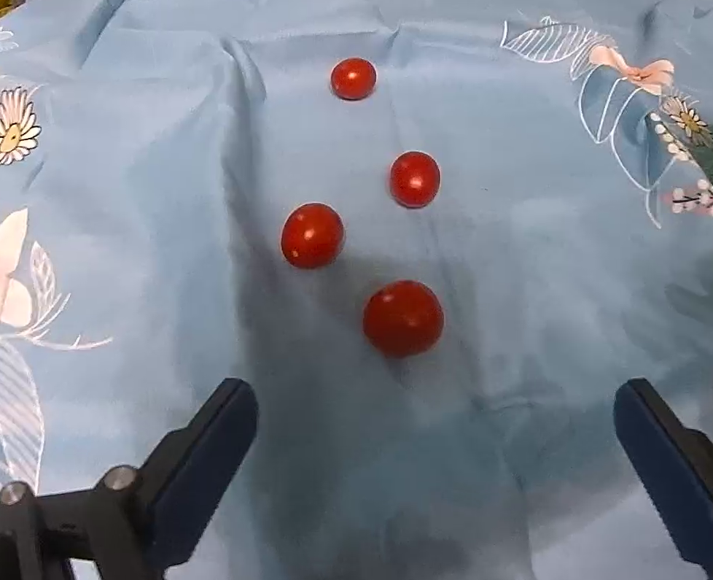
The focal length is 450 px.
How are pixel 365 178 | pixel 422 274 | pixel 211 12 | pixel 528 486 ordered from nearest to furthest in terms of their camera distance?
pixel 528 486, pixel 422 274, pixel 365 178, pixel 211 12

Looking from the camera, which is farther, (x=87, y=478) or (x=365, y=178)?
(x=365, y=178)

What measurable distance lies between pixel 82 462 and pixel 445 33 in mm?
324

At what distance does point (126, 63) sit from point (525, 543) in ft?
1.089

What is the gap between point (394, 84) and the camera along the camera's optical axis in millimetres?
272

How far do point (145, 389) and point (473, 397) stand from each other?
136 mm

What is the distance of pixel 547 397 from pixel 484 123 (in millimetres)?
176

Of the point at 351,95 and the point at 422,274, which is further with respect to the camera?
the point at 351,95

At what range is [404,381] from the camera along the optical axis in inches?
7.05

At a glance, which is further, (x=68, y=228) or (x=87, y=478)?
(x=68, y=228)

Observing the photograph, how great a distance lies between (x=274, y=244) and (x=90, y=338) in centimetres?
9.7

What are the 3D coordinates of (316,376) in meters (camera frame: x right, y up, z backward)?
(-0.017, -0.034, -0.175)

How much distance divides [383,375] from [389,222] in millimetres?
78

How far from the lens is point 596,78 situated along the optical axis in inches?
10.63

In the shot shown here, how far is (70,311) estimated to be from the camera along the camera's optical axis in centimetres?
17.9

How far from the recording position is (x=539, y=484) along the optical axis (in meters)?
0.135

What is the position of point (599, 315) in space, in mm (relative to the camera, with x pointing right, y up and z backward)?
(119, -14, -198)

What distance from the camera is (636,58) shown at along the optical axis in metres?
0.326

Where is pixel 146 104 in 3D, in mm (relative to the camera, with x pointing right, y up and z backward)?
(-128, 103, -225)

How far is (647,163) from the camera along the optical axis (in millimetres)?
245

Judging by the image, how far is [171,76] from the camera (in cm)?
22.9

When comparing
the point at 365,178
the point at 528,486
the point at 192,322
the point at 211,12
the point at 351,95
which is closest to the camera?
the point at 528,486

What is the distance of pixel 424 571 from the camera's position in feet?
0.428
